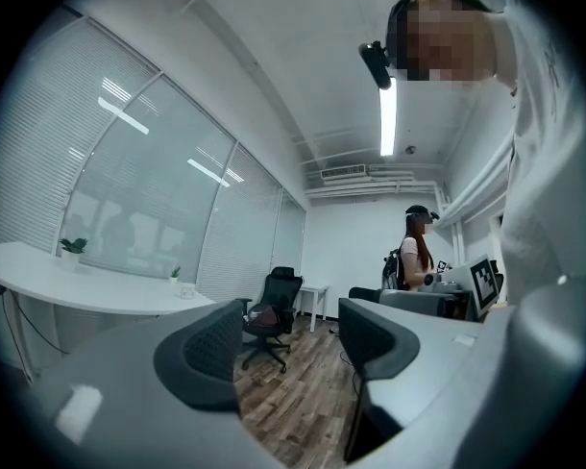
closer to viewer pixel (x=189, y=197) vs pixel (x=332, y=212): pixel (x=189, y=197)
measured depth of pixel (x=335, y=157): 2.9 m
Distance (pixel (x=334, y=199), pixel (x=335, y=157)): 1.0 m
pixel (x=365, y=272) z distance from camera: 2.6 m
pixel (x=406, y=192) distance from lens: 2.6 m
